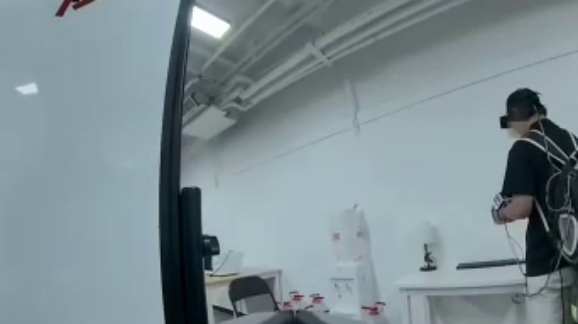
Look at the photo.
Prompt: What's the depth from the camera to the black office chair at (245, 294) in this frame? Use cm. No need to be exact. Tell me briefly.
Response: I'd estimate 244 centimeters.

